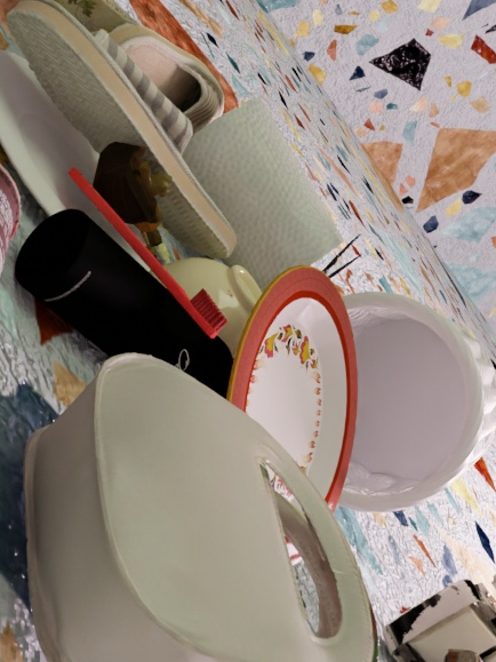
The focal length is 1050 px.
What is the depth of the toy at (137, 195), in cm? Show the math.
Edges: (96, 169), (170, 257)
Physical size ≈ 9.0 cm
Size in pixels = sqrt((170 - 96)^2 + (257 - 169)^2) = 115 px
Depth = focal length * physical size / size in pixels = 1050 * 9.0 / 115 = 82.2 cm
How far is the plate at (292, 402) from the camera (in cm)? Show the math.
Edges: (324, 272), (324, 500)
Physical size ≈ 17.5 cm
Size in pixels = 500 - 272 = 228 px
Depth = focal length * physical size / size in pixels = 1050 * 17.5 / 228 = 80.6 cm
